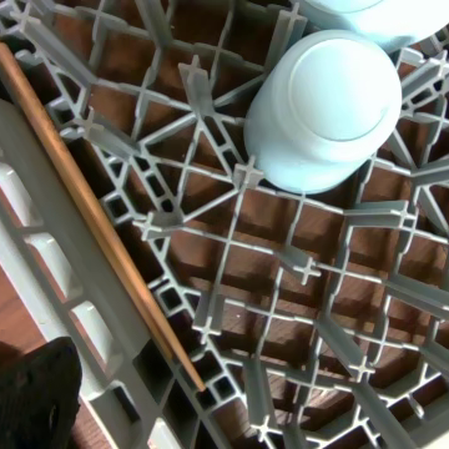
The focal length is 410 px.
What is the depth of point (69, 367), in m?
0.090
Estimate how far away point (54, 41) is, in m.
0.193
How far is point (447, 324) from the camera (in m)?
0.291
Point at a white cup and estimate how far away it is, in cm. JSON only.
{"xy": [324, 111], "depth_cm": 16.9}
